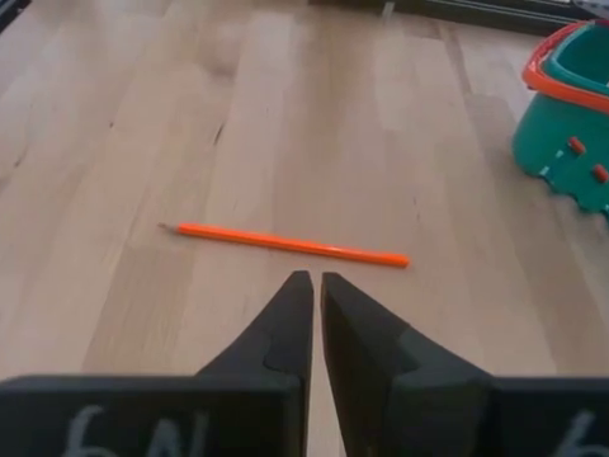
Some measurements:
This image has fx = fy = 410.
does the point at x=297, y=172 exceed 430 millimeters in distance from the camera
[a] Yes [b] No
b
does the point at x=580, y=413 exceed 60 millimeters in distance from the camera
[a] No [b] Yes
a
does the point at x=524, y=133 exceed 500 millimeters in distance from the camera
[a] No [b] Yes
a
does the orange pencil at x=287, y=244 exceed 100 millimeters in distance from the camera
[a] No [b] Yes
b
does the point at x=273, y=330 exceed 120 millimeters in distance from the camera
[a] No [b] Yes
a
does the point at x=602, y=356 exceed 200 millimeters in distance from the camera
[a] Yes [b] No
a
